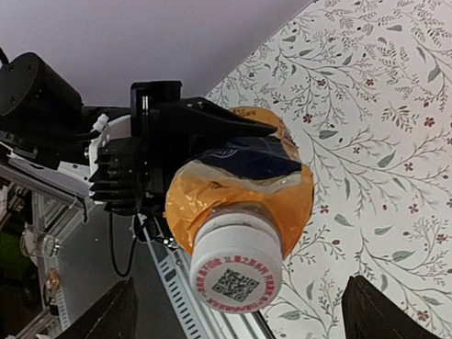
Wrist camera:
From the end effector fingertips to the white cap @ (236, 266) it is 1.5 cm.
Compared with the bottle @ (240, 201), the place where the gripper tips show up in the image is lower.
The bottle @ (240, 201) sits 11.3 cm from the camera.
